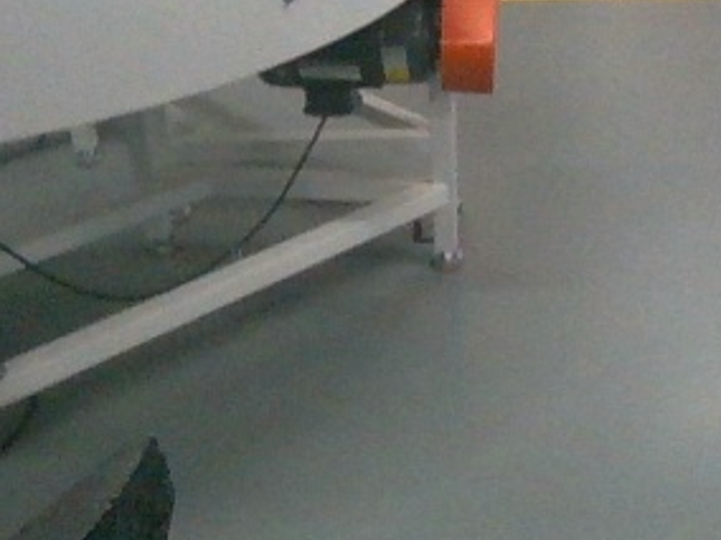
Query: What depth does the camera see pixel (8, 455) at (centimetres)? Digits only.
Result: 162.0
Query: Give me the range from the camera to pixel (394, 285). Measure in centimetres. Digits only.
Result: 190.9
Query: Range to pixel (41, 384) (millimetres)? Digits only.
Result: 1518
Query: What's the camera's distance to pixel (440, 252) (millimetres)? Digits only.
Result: 1932
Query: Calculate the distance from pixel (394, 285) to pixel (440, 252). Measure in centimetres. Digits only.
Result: 10.8
